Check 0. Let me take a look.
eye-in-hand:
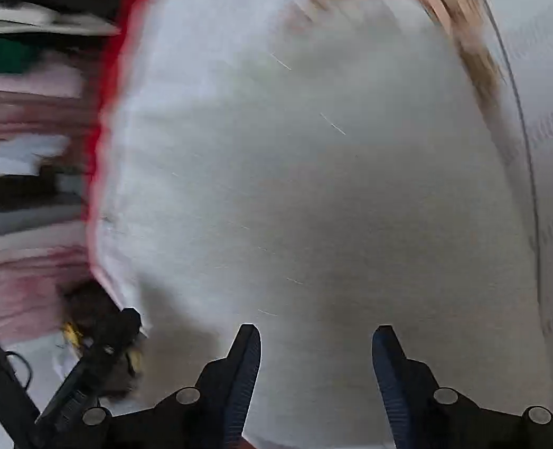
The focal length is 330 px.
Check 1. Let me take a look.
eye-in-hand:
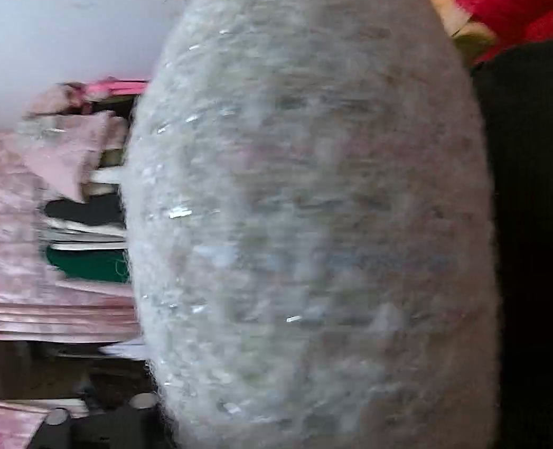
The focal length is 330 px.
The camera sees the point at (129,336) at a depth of 194cm.
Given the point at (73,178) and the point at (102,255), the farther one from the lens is the point at (102,255).
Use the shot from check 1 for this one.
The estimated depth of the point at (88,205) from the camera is 133cm.
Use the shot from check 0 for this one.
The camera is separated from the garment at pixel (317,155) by 22cm.
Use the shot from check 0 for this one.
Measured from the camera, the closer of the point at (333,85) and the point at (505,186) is the point at (505,186).
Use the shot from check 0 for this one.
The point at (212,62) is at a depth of 30cm.
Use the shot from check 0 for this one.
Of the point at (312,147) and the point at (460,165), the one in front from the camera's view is the point at (460,165).
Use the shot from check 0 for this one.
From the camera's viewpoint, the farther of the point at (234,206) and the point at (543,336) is the point at (234,206).
